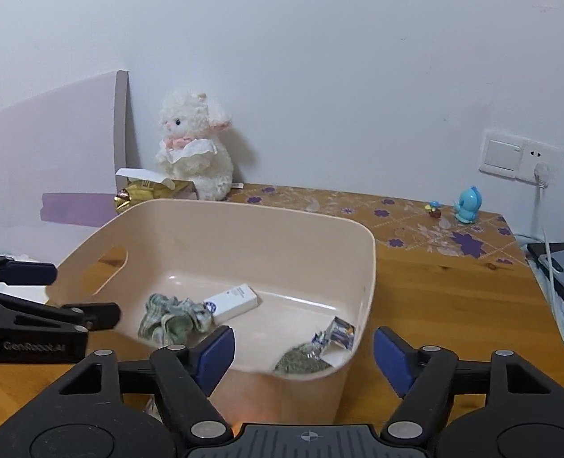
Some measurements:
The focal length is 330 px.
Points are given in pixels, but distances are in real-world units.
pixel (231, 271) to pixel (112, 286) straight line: 0.153 m
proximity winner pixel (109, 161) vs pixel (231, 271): pixel (231, 271)
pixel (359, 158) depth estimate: 0.649 m
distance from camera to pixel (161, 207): 0.404 m
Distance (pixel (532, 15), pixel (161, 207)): 0.718 m
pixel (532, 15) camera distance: 0.392 m
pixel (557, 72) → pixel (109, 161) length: 0.986 m
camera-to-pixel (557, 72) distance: 0.426 m
